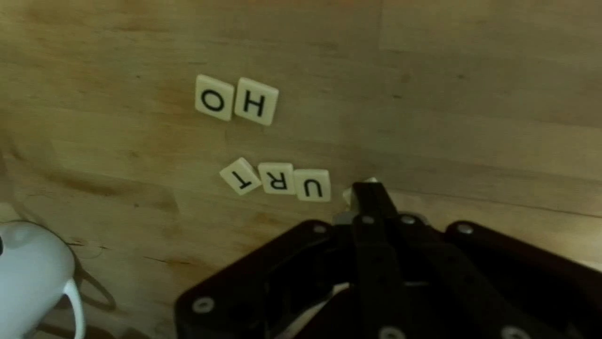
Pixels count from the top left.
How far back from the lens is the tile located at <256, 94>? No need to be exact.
Maybe 6 inches.
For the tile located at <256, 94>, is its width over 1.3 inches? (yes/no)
No.
